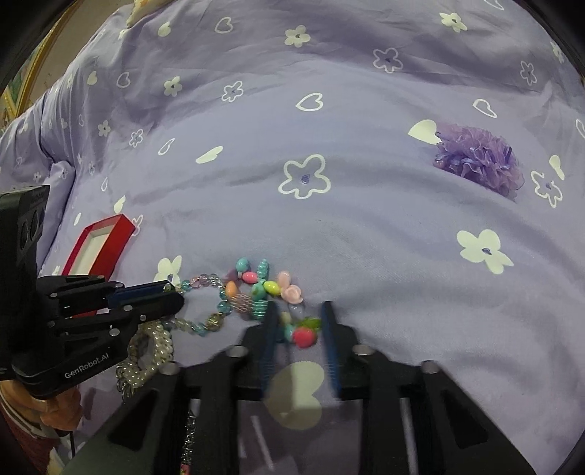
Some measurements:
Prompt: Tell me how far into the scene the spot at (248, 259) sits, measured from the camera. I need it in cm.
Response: Around 15.2 cm.

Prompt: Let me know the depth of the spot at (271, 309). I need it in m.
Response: Around 0.114 m.

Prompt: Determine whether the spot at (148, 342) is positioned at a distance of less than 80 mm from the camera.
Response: No.

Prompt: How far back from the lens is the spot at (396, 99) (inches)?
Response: Around 8.0 in.

